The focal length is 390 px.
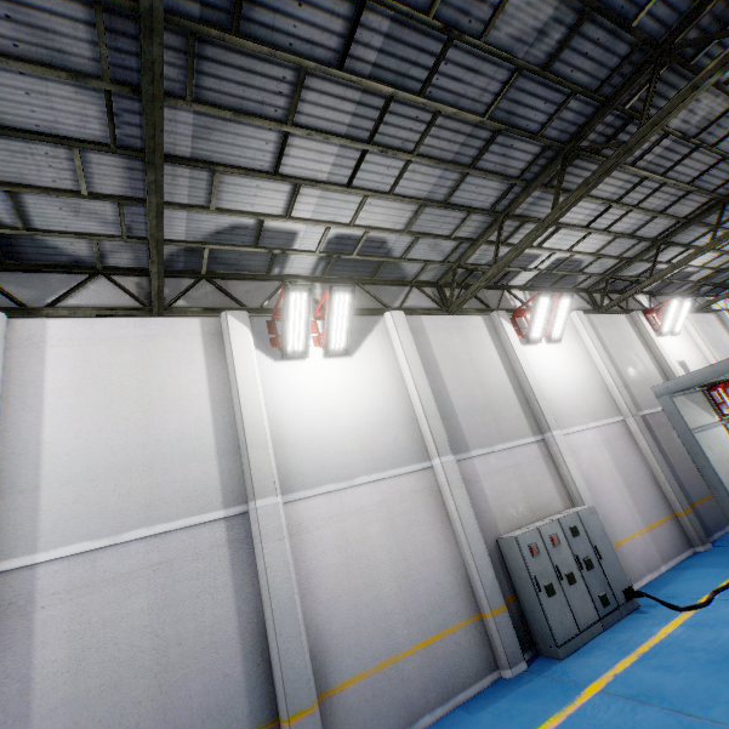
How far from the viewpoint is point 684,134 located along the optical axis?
339 inches

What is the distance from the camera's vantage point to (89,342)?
6.95 m

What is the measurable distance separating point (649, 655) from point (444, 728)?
12.2 feet

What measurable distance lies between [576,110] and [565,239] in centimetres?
481

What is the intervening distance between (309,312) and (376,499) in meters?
4.11

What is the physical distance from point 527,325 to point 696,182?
18.7 ft

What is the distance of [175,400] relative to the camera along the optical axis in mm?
7140

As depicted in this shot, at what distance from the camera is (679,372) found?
15.6 metres

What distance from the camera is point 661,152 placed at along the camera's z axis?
9004mm

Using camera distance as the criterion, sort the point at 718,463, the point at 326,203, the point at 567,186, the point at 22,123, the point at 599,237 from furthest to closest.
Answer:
the point at 599,237, the point at 718,463, the point at 567,186, the point at 326,203, the point at 22,123

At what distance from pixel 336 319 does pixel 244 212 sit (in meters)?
2.84

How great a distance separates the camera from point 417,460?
876 centimetres

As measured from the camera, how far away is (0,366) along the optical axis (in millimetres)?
6121

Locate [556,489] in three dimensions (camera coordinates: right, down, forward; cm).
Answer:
(494, 322, 1011)

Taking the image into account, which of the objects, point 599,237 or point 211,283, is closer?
point 211,283

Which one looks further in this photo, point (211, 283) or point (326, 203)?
point (211, 283)

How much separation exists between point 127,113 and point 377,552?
818 cm

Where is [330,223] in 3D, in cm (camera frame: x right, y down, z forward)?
(-72, -298, 815)

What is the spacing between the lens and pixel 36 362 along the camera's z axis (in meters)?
6.49

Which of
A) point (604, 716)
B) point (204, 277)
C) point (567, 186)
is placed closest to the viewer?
point (604, 716)

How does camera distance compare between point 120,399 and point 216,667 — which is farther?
point 120,399

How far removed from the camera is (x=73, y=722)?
498 centimetres

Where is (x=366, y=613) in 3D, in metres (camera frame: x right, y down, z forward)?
(0.04, 4.40, 6.96)
